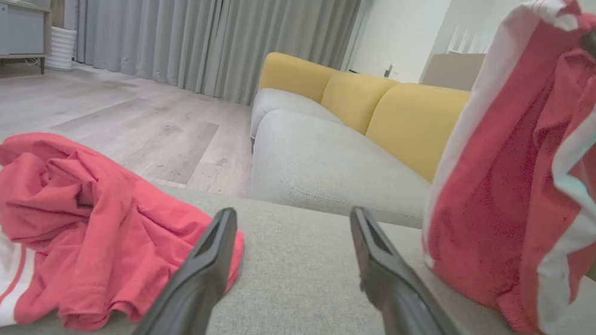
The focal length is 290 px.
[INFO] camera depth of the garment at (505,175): 10.1 inches.
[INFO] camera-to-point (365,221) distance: 3.8 inches.
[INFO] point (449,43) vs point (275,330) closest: Point (275,330).
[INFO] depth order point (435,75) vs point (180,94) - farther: Point (180,94).
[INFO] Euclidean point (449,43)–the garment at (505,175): 75.3 inches.
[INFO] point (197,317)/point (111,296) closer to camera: Point (197,317).
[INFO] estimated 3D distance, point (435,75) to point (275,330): 74.1 inches.
